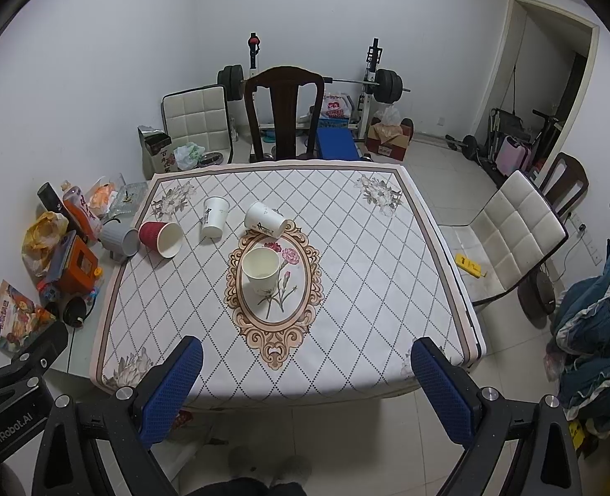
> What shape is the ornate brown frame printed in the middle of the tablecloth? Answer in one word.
Oval
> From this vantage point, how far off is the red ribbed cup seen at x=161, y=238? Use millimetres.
540
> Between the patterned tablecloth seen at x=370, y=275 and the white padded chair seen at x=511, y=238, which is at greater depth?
white padded chair
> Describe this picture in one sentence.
Two dark robot arms with blue pads reach toward a table with a patterned cloth and several cups on it, in a room with chairs and a barbell.
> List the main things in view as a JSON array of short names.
["table", "tablecloth", "cups", "chairs", "barbell", "robot arms", "plastic bags", "doorway"]
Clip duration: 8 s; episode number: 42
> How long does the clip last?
The clip lasts 8 s.
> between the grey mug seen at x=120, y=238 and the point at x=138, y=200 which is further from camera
point at x=138, y=200
